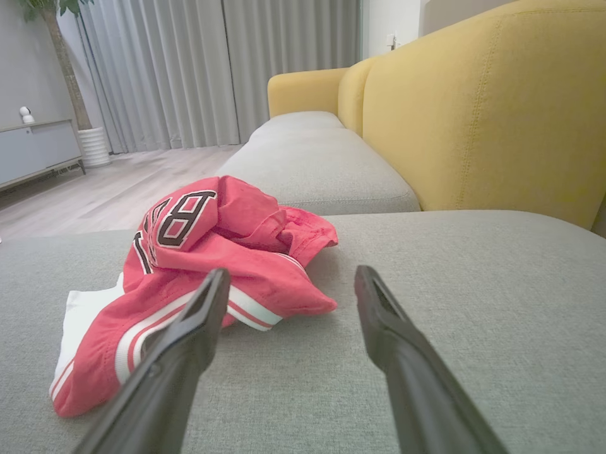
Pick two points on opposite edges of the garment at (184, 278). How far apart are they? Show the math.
Physical size ~ 27.1 cm
Endpoints: (63, 328), (325, 220)
Size in pixels = sqrt((325 - 63)**2 + (328 - 220)**2) = 283 px
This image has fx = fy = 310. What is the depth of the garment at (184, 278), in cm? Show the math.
Depth = focal length * physical size / size in pixels = 310 * 27.1 / 283 = 29.7 cm
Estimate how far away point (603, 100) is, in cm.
49.3
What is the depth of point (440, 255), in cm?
34.8
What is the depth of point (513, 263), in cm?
32.8
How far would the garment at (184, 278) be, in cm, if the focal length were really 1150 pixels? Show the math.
Depth = focal length * physical size / size in pixels = 1150 * 27.1 / 283 = 110.1 cm
